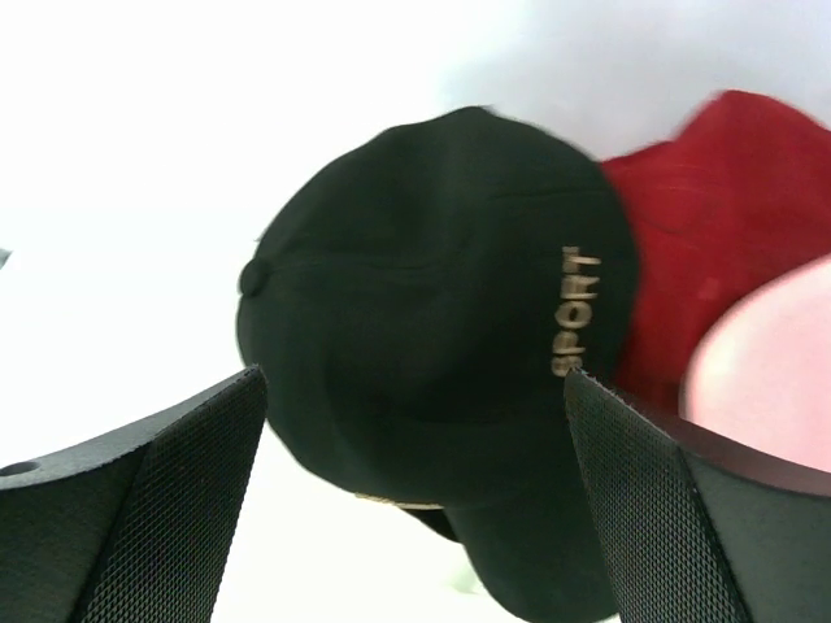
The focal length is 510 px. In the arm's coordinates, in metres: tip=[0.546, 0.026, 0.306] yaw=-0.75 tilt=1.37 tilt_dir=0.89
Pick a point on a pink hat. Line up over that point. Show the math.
Pink hat: at (766, 365)
Going straight down, the gripper lands at: (445, 401)
Offset right in the image ~ 0.118 m
Offset up in the image ~ 0.017 m
Image right, in the arm's axes = (cos(yaw), sin(yaw)) = (cos(-0.75), sin(-0.75)) = (0.732, -0.682)
Image up, in the arm's axes = (-sin(yaw), cos(yaw)) = (0.682, 0.732)
Move = offset right * image right + offset up * image up = 0.118 * (0.732, -0.682) + 0.017 * (0.682, 0.732) = (0.098, -0.068) m
New position = tip + move = (0.546, 0.026) + (0.098, -0.068) = (0.644, -0.042) m
Distance to move = sqrt(0.098**2 + (-0.068)**2) = 0.119 m
Lined up to begin with (within 0.02 m)? 0.119 >= 0.02, so no
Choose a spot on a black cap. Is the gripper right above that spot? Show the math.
Black cap: at (442, 313)
Going straight down, the gripper lands at: (445, 401)
Offset right in the image ~ 0.003 m
Offset up in the image ~ 0.029 m
Image right, in the arm's axes = (cos(yaw), sin(yaw)) = (cos(-0.75), sin(-0.75)) = (0.732, -0.682)
Image up, in the arm's axes = (-sin(yaw), cos(yaw)) = (0.682, 0.732)
Move = offset right * image right + offset up * image up = 0.003 * (0.732, -0.682) + 0.029 * (0.682, 0.732) = (0.022, 0.019) m
New position = tip + move = (0.546, 0.026) + (0.022, 0.019) = (0.568, 0.045) m
Distance to move = sqrt(0.022**2 + 0.019**2) = 0.029 m
Lined up (within 0.02 m)? 0.029 >= 0.02, so no
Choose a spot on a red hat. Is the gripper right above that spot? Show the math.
Red hat: at (727, 195)
Going straight down, the gripper lands at: (445, 401)
Offset right in the image ~ 0.111 m
Offset up in the image ~ 0.072 m
Image right, in the arm's axes = (cos(yaw), sin(yaw)) = (cos(-0.75), sin(-0.75)) = (0.732, -0.682)
Image up, in the arm's axes = (-sin(yaw), cos(yaw)) = (0.682, 0.732)
Move = offset right * image right + offset up * image up = 0.111 * (0.732, -0.682) + 0.072 * (0.682, 0.732) = (0.130, -0.023) m
New position = tip + move = (0.546, 0.026) + (0.130, -0.023) = (0.676, 0.003) m
Distance to move = sqrt(0.130**2 + (-0.023)**2) = 0.132 m
Lined up (within 0.02 m)? 0.132 >= 0.02, so no
